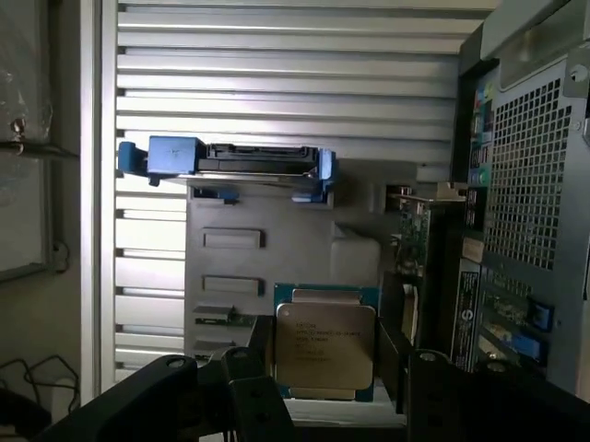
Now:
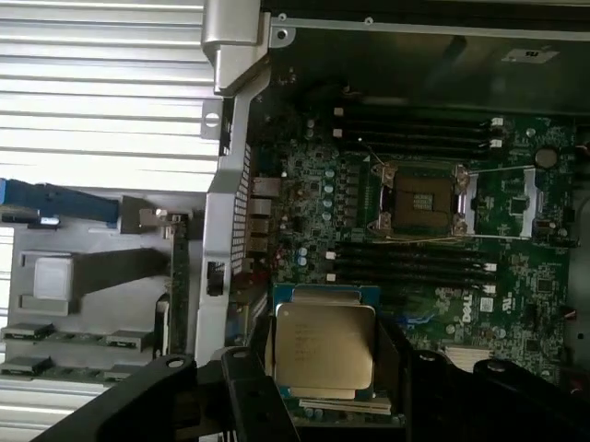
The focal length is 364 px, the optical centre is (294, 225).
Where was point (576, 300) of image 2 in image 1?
out of view
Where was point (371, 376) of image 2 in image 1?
on the gripper
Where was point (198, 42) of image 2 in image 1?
out of view
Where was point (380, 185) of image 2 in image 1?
out of view
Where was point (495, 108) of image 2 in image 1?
out of view
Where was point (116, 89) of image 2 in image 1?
[300, 43]
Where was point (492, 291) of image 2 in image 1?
out of view
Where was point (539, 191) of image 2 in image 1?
out of view
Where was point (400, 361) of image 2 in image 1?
on the gripper
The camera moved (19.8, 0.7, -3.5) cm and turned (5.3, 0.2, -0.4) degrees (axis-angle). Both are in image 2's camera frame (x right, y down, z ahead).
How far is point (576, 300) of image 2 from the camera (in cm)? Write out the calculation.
Match in image 1: out of view, so can't triangulate
Estimated depth ≈ 33.9 cm
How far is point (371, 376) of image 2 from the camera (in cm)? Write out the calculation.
Match in image 1: it moves with the camera, so can't triangulate
Estimated depth ≈ 13.6 cm
